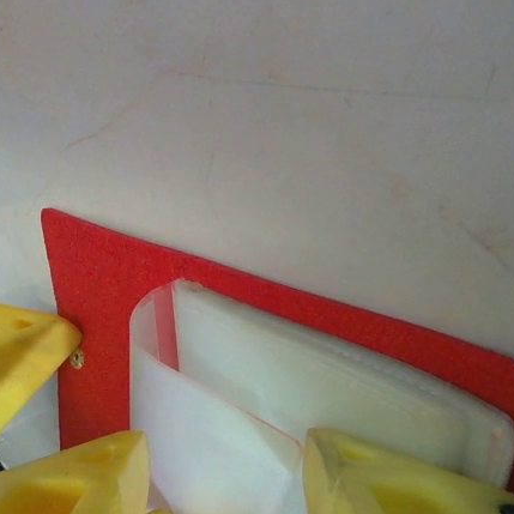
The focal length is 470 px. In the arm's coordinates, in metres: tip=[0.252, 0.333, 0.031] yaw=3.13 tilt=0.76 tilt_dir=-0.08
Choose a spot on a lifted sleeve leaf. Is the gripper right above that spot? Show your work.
Lifted sleeve leaf: pixel (223, 440)
Spot straight below the gripper: (274, 417)
Gap right in the image ≈ -0.013 m
Gap up in the image ≈ -0.013 m
Image right, in the arm's axes = (cos(yaw), sin(yaw)) = (cos(3.13), sin(3.13)) = (-1.000, 0.012)
Image up, in the arm's axes = (-sin(yaw), cos(yaw)) = (-0.012, -1.000)
Move = gap right × image right + gap up × image up = -0.013 × (-1.000, 0.012) + (-0.013) × (-0.012, -1.000) = (0.013, 0.013) m
Target = tip + move = (0.252, 0.333) + (0.013, 0.013) = (0.265, 0.346) m
Length of the move = √(0.013² + 0.013²) = 0.018 m
Lined up (within 0.02 m)? 0.018 < 0.02, so yes
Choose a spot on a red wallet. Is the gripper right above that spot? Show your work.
Red wallet: pixel (90, 309)
Spot straight below the gripper: (274, 417)
Gap right in the image ≈ -0.080 m
Gap up in the image ≈ -0.003 m
Image right, in the arm's axes = (cos(yaw), sin(yaw)) = (cos(3.13), sin(3.13)) = (-1.000, 0.012)
Image up, in the arm's axes = (-sin(yaw), cos(yaw)) = (-0.012, -1.000)
Move = gap right × image right + gap up × image up = -0.080 × (-1.000, 0.012) + (-0.003) × (-0.012, -1.000) = (0.080, 0.002) m
Target = tip + move = (0.252, 0.333) + (0.080, 0.002) = (0.332, 0.335) m
Length of the move = √(0.080² + 0.002²) = 0.080 m
Lined up (within 0.02 m)? 0.080 ≥ 0.02, so no
